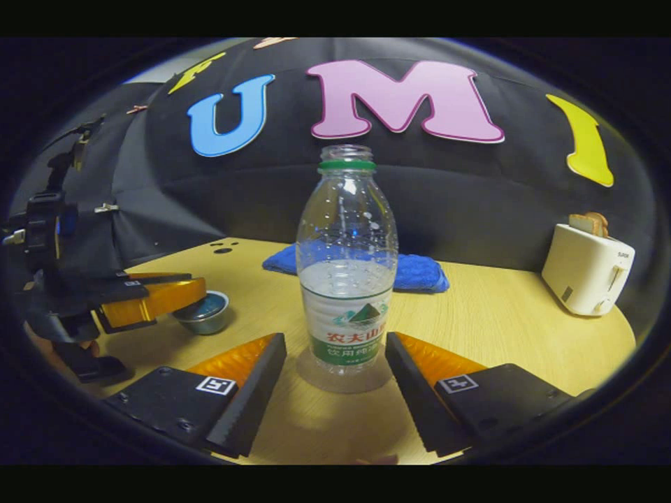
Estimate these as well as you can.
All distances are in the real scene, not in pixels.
<question>Tell me how far it is between the spot at pixel x=423, y=222 and the spot at pixel x=409, y=228. A rough figure will do.</question>
<answer>0.04 m</answer>
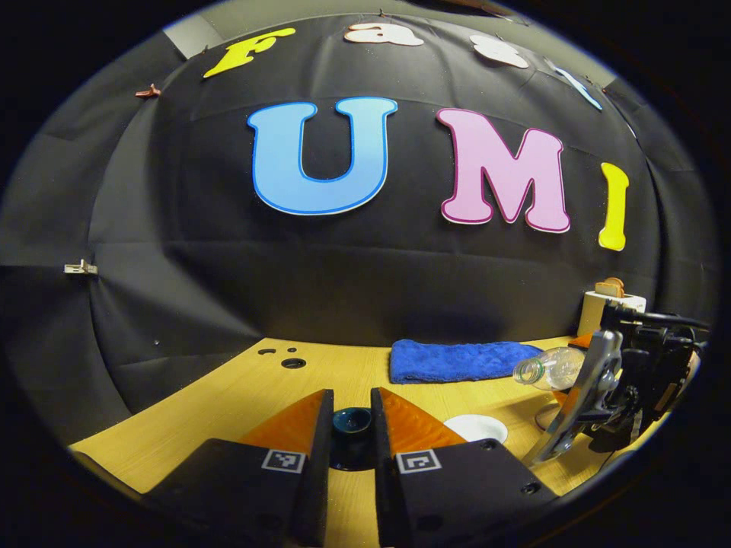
<question>Tell me how far it is between the wooden table at x=225, y=403 and the folded blue cloth at x=461, y=360.
A) 0.22 m
B) 0.32 m
C) 0.46 m</question>
<answer>C</answer>
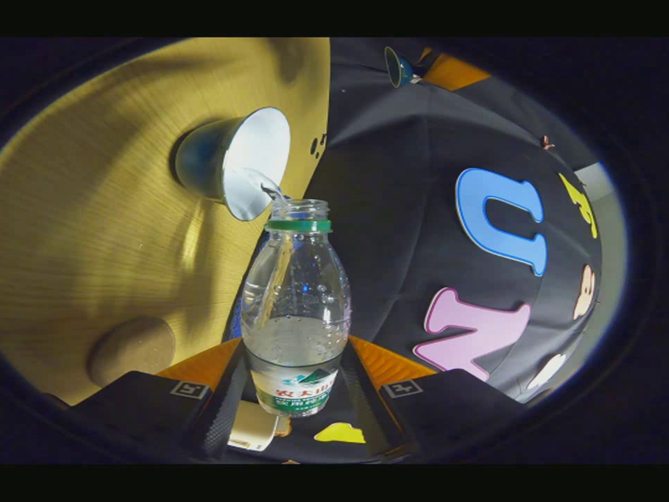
<question>Tell me how far it is between the spot at pixel x=440, y=316 and the spot at pixel x=270, y=277.
A) 0.88 m
B) 0.51 m
C) 2.66 m
D) 1.53 m</question>
<answer>B</answer>
